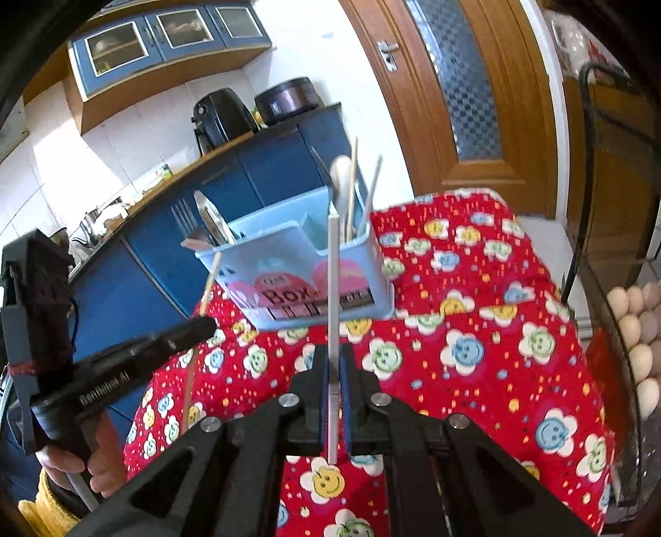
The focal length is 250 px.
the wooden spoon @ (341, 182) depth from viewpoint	0.226 m
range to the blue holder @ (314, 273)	0.237 m
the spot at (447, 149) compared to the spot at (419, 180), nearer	the spot at (447, 149)
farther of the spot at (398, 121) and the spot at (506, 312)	the spot at (398, 121)
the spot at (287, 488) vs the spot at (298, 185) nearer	the spot at (287, 488)
